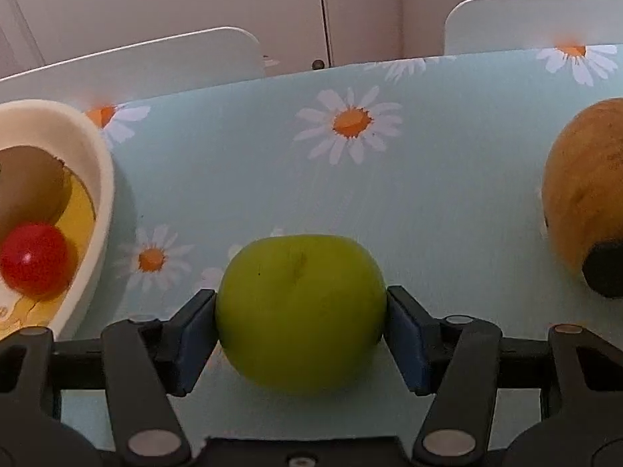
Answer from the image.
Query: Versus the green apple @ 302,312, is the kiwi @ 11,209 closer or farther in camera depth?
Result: Farther
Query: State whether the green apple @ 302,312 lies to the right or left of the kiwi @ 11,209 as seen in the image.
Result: Right
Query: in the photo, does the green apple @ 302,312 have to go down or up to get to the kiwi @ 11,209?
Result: Up
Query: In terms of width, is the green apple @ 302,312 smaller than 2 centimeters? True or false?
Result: False
